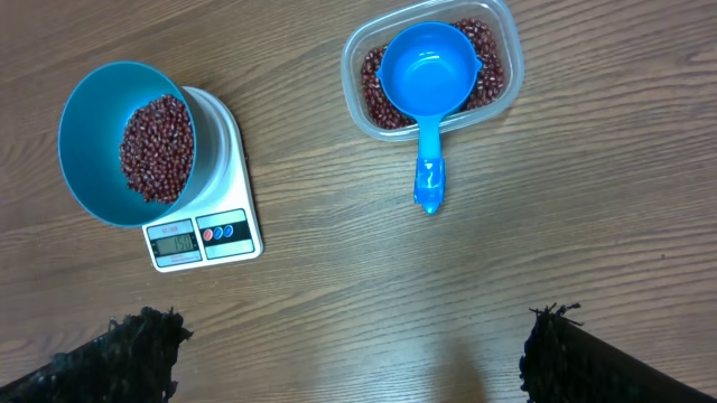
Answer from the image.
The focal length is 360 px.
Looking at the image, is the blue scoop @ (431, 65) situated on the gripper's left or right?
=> right
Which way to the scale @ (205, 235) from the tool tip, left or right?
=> Left, that's it.
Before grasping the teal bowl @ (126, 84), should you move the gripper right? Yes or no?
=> No.
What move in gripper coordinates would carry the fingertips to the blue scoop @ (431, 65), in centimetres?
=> It's 7.5 centimetres right, 4.3 centimetres up and 32.1 centimetres forward.
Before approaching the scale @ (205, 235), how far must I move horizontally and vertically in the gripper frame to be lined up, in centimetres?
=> To line the gripper up with the scale @ (205, 235) in its own frame, it should move 18.6 centimetres left and 15.3 centimetres down.
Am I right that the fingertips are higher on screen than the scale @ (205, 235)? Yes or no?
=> No.
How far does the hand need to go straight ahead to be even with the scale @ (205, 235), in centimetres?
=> 31.3 centimetres.
